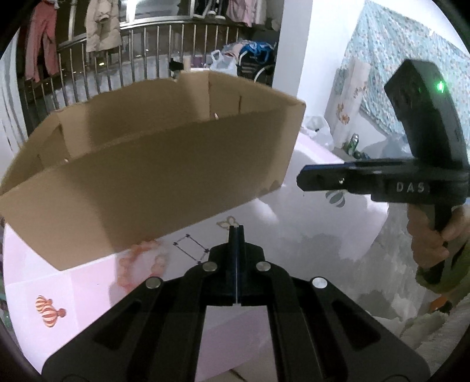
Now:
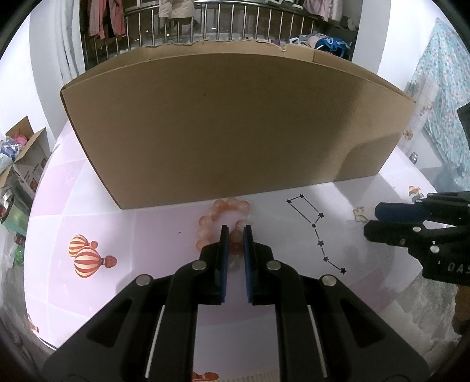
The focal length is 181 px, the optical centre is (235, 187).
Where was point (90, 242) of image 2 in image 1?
[48, 300]
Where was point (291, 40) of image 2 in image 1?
[214, 53]
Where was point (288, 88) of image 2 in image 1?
[116, 167]
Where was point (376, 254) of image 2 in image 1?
hidden
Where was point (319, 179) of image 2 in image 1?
[204, 215]
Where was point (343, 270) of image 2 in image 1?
hidden
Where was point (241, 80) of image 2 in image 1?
[81, 176]
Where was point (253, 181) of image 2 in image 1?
[138, 234]
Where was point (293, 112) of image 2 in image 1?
[133, 181]
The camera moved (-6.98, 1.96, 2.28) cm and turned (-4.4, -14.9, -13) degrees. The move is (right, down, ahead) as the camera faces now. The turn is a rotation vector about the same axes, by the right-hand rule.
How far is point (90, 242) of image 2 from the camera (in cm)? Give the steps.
Match in image 1: (48, 300)
Lens distortion: too large to triangulate
Depth by eye ≈ 11.3 cm
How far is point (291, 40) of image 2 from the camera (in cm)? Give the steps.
Match in image 1: (214, 53)
Lens distortion: too large to triangulate
Depth by eye ≈ 88.1 cm
